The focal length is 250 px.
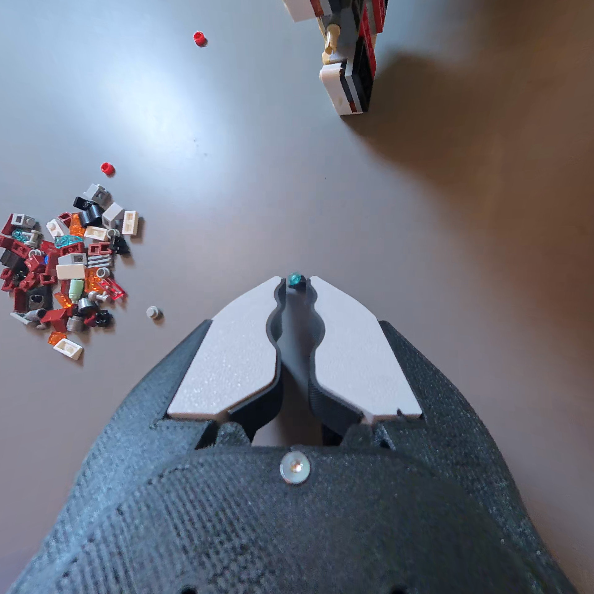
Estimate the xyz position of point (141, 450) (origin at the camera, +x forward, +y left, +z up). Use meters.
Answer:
(0.056, 0.035, -0.034)

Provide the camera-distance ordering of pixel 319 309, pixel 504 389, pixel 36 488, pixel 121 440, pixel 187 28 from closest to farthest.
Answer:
pixel 121 440
pixel 319 309
pixel 504 389
pixel 36 488
pixel 187 28

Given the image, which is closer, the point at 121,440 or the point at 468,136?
the point at 121,440

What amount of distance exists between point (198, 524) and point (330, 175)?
0.540 ft

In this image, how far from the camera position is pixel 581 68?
139 millimetres

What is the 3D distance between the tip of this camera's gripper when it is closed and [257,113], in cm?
12.1

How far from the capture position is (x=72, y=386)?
163mm

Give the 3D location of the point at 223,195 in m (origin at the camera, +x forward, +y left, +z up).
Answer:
(0.165, 0.049, 0.067)

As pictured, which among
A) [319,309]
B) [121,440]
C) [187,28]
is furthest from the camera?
[187,28]

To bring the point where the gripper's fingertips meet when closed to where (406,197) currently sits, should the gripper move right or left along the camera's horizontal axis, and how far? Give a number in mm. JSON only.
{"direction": "right", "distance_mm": 64}

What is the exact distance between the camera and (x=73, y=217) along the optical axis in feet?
0.574

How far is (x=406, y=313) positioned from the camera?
138mm

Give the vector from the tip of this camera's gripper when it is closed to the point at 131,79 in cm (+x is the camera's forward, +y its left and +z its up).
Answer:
(4.5, 12.5, 15.6)

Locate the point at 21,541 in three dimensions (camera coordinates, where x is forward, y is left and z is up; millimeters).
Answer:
(153, 169, -151)

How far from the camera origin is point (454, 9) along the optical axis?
0.510 feet

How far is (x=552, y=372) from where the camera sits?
123 mm

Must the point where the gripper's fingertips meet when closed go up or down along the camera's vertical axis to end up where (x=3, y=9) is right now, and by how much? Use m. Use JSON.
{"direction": "up", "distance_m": 0.245}

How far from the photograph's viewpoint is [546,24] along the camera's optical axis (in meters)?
0.145

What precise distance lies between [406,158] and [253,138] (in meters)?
0.099

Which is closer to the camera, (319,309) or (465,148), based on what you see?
(319,309)

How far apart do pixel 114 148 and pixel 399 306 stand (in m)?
0.227

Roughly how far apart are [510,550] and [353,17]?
0.171 meters

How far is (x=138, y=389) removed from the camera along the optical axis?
69 millimetres

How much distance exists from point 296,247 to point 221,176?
0.238 ft

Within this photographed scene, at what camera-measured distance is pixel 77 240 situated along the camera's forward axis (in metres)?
0.174

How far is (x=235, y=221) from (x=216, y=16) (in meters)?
0.161
